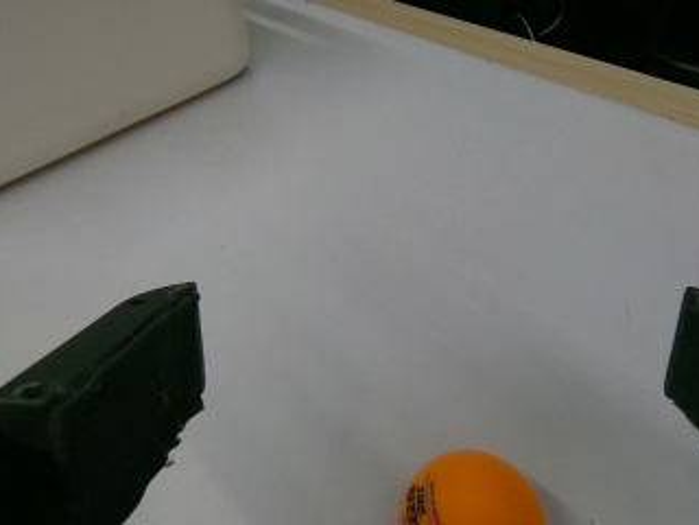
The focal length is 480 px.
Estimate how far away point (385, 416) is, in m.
0.17
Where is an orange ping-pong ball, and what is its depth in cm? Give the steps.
Pixel: (470, 488)
Endpoints: (409, 487), (531, 487)
Apparent size = 531 - 409 = 122 px
Real size ~ 3.2 cm
Distance = focal length * real size / apparent size = 480 * 3.2 / 122 = 12.6 cm
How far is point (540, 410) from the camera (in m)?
0.17
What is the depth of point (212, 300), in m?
0.21
